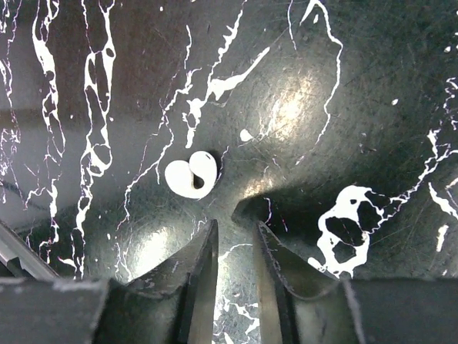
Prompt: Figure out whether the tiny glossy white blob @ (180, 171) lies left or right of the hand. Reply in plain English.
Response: Compared with the jaws, the tiny glossy white blob @ (180, 171) is off to the left.

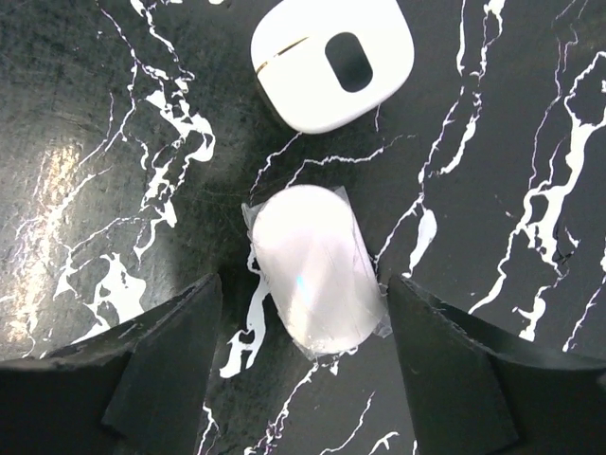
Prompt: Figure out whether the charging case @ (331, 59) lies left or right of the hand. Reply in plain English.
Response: Compared with the jaws, the charging case @ (331, 59) is off to the right.

